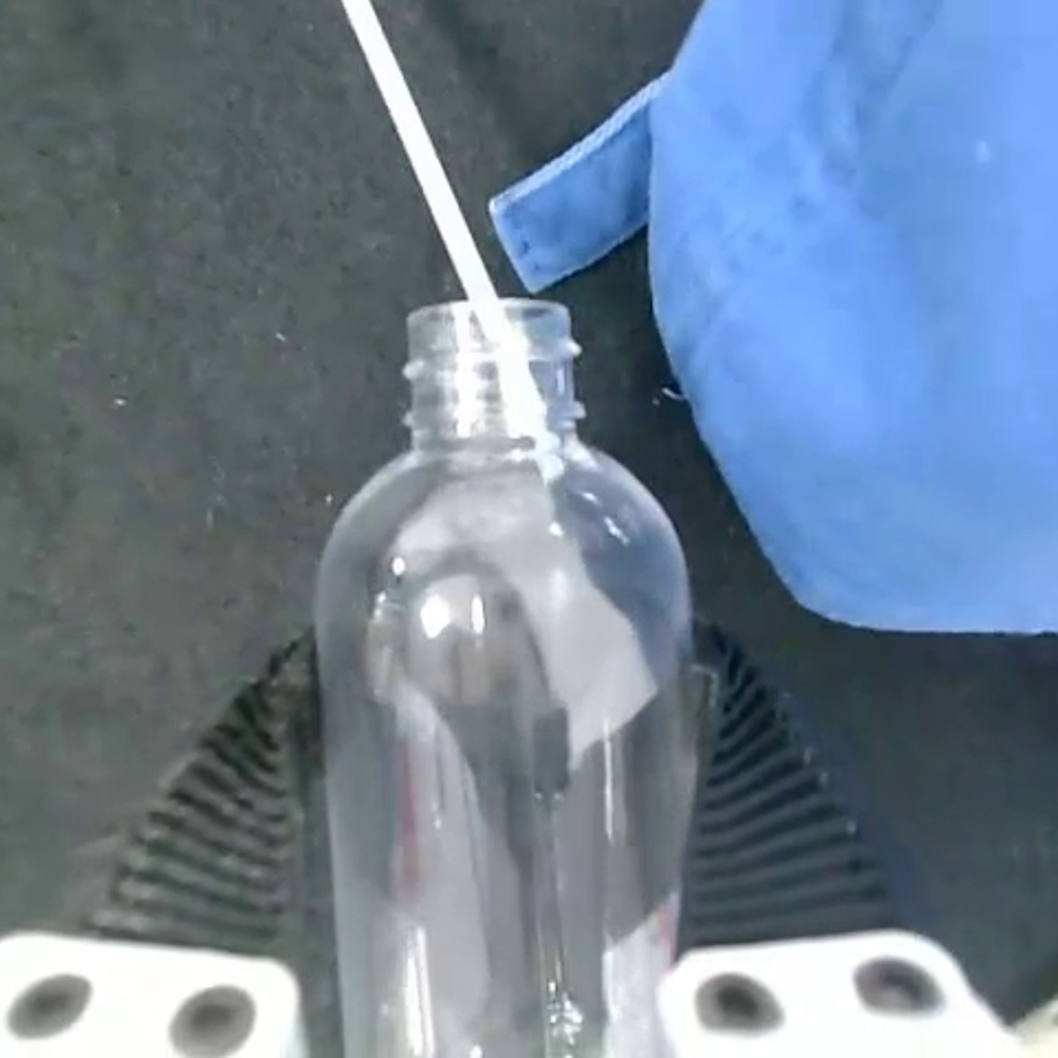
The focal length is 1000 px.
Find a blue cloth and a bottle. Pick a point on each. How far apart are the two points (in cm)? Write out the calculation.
Blue cloth: at (957, 232), depth: about 8.7 cm
Bottle: at (503, 600), depth: about 11.0 cm
Gap in the image plane: about 5.2 cm
Depth gap = 11.0 - 8.7 = 2.3 cm
Distance = sqrt(gap in the image plane^2 + depth gap^2) = sqrt(5.2^2 + 2.3^2) = 5.7 cm
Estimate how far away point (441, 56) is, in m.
0.144
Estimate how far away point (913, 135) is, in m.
0.088
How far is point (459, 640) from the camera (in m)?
0.109
